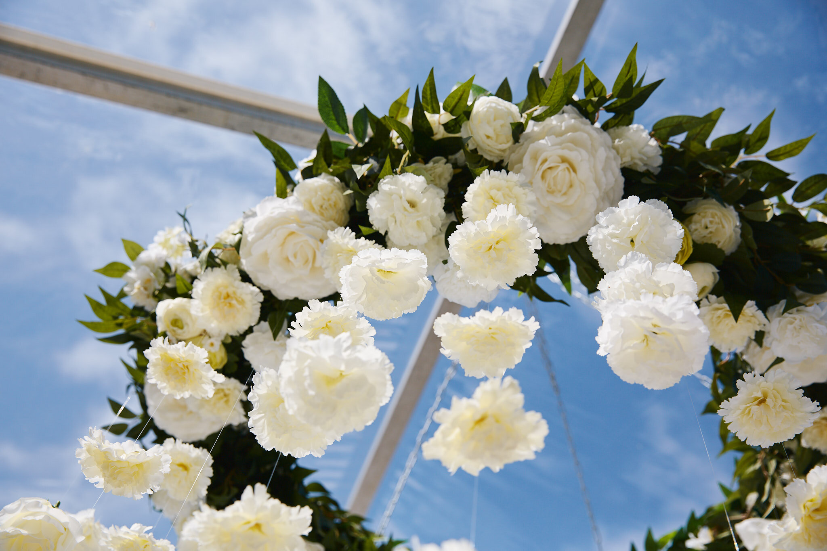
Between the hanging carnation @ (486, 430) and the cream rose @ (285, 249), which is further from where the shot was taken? The cream rose
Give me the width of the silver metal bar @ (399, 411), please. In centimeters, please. About 5.8 centimetres
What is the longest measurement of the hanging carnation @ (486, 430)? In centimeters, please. About 8.0 centimetres
